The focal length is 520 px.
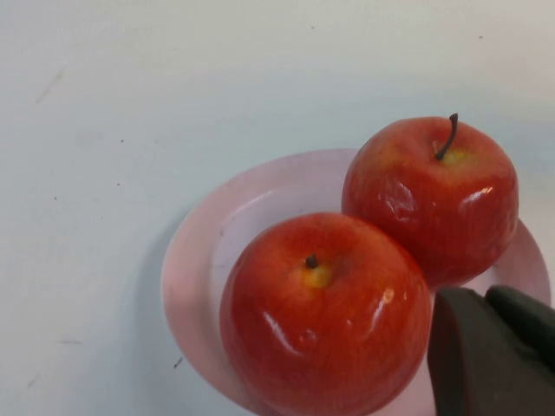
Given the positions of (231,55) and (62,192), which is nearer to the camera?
(62,192)

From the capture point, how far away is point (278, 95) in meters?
0.421

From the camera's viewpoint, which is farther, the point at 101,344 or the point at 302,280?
the point at 101,344

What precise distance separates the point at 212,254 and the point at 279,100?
0.563ft

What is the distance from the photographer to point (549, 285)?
0.783ft

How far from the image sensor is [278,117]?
397 mm

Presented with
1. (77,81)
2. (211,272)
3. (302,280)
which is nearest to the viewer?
(302,280)

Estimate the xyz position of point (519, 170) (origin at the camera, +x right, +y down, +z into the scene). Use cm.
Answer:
(15.1, -2.8, 32.6)

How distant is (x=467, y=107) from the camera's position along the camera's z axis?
383 mm

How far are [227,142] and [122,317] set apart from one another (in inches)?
6.19

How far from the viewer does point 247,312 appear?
0.595 ft

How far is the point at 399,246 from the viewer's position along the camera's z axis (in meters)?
0.202

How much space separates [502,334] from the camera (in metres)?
0.089

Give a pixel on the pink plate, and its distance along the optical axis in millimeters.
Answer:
(194, 277), 276 millimeters

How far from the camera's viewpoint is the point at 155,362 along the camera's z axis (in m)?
0.249

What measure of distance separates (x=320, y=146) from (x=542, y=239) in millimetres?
150

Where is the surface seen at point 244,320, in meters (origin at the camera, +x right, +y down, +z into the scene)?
(-0.010, 0.037, 0.182)

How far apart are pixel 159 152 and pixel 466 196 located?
0.233 m
